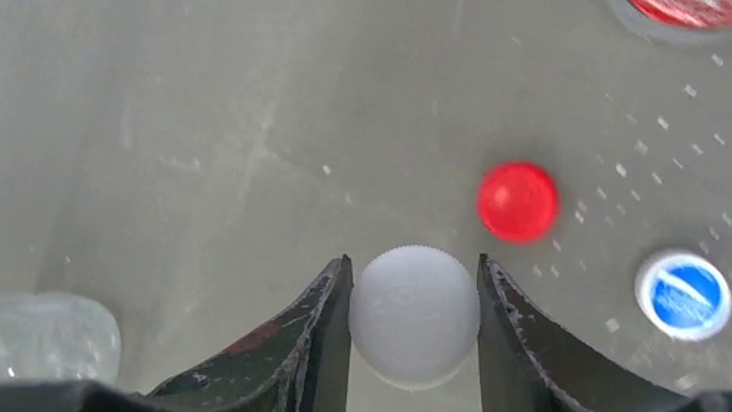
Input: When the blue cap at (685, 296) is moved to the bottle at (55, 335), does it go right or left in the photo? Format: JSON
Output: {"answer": "left"}
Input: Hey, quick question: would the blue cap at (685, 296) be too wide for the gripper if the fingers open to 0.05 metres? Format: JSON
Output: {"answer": false}
